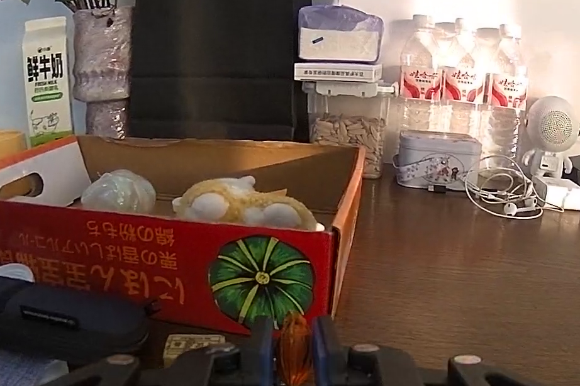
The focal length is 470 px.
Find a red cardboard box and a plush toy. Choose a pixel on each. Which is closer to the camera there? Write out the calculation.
Red cardboard box: pixel (140, 260), depth: about 26.2 cm
Plush toy: pixel (241, 207), depth: about 33.2 cm
Depths: 26.2 < 33.2
Closer to the camera: red cardboard box
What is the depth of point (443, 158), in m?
0.561
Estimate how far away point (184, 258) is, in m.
0.255
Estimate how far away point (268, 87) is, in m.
0.606
